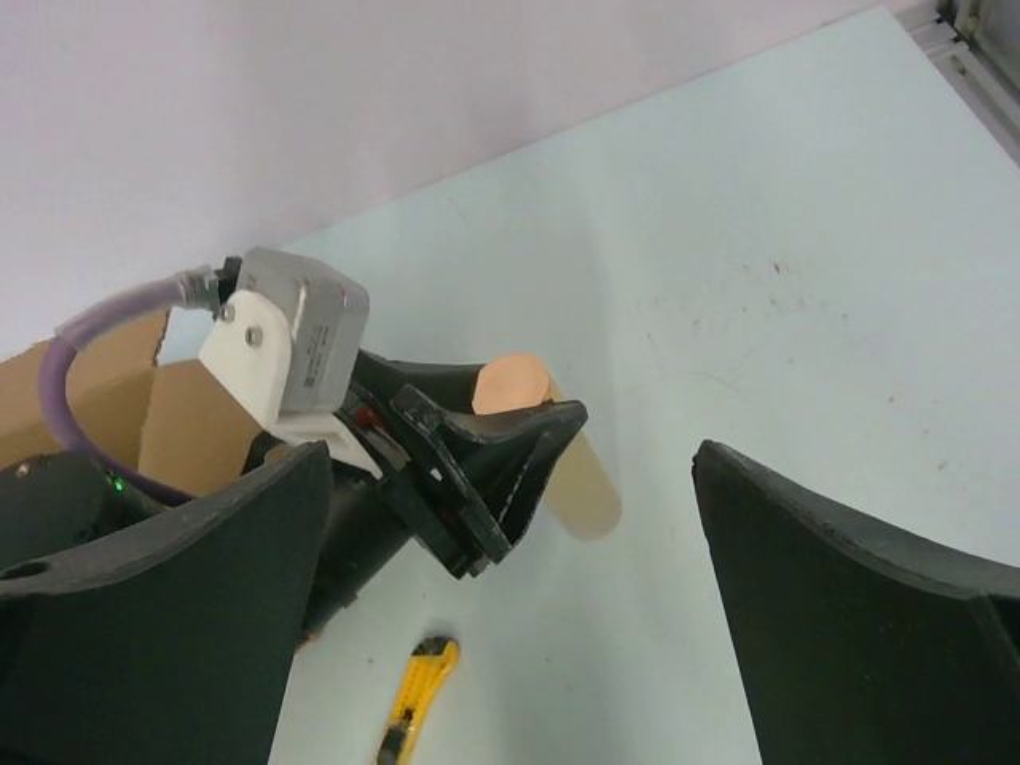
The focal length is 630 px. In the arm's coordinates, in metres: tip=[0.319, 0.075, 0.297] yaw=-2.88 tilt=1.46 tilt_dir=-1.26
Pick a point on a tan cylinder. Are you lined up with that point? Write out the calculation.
Tan cylinder: at (582, 498)
Going straight down, the gripper lands at: (697, 635)
Gap right in the picture ≈ -0.046 m
Gap up in the picture ≈ 0.069 m
Picture right, in the arm's axes = (cos(yaw), sin(yaw)) = (cos(-2.88), sin(-2.88)) = (-0.966, -0.259)
Picture up, in the arm's axes = (-sin(yaw), cos(yaw)) = (0.259, -0.966)
Move = gap right × picture right + gap up × picture up = -0.046 × (-0.966, -0.259) + 0.069 × (0.259, -0.966) = (0.062, -0.055) m
Goal = tip + move = (0.319, 0.075) + (0.062, -0.055) = (0.381, 0.020) m
Length of the move = √(0.062² + (-0.055)²) = 0.083 m
Lined up (within 0.02 m)? 0.083 ≥ 0.02, so no
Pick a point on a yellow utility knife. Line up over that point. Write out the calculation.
Yellow utility knife: at (434, 660)
Going straight down, the gripper lands at: (697, 635)
Gap right in the picture ≈ -0.168 m
Gap up in the picture ≈ -0.007 m
Picture right, in the arm's axes = (cos(yaw), sin(yaw)) = (cos(-2.88), sin(-2.88)) = (-0.966, -0.259)
Picture up, in the arm's axes = (-sin(yaw), cos(yaw)) = (0.259, -0.966)
Move = gap right × picture right + gap up × picture up = -0.168 × (-0.966, -0.259) + (-0.007) × (0.259, -0.966) = (0.160, 0.050) m
Goal = tip + move = (0.319, 0.075) + (0.160, 0.050) = (0.479, 0.125) m
Length of the move = √(0.160² + 0.050²) = 0.168 m
Lined up to begin with (within 0.02 m)? 0.168 ≥ 0.02, so no
